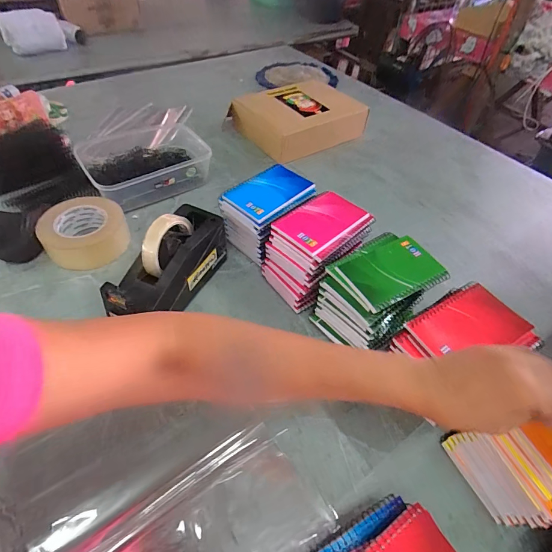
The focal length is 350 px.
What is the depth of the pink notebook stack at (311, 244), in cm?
54.5
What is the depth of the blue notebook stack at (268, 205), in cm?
59.2
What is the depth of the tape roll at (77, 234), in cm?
59.8
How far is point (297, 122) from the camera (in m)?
0.843
